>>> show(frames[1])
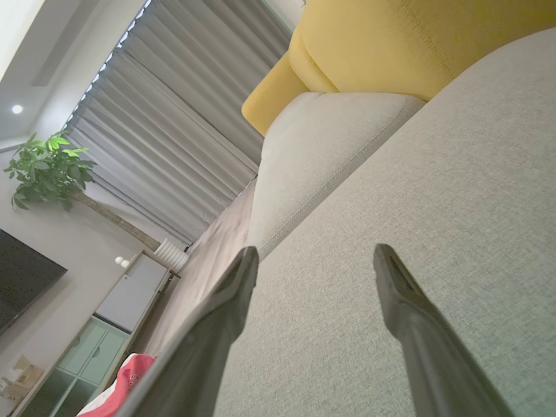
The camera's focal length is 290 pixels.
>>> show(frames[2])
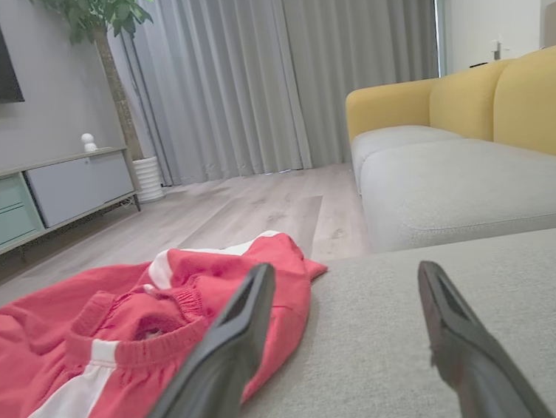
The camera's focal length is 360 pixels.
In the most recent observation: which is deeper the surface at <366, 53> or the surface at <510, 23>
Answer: The surface at <366, 53>
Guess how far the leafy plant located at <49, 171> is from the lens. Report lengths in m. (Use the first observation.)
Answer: Around 2.99 metres
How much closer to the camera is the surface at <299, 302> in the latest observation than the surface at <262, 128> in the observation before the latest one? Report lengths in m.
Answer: 2.58 metres
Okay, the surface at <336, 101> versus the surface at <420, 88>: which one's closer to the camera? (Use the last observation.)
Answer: The surface at <420, 88>
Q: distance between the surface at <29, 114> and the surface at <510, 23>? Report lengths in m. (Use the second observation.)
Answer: Around 3.00 metres
